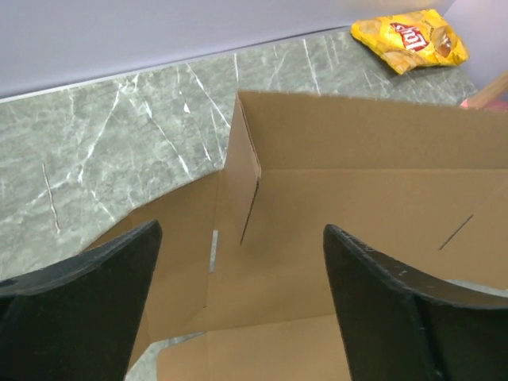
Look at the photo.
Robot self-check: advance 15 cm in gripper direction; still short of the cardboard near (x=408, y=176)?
no
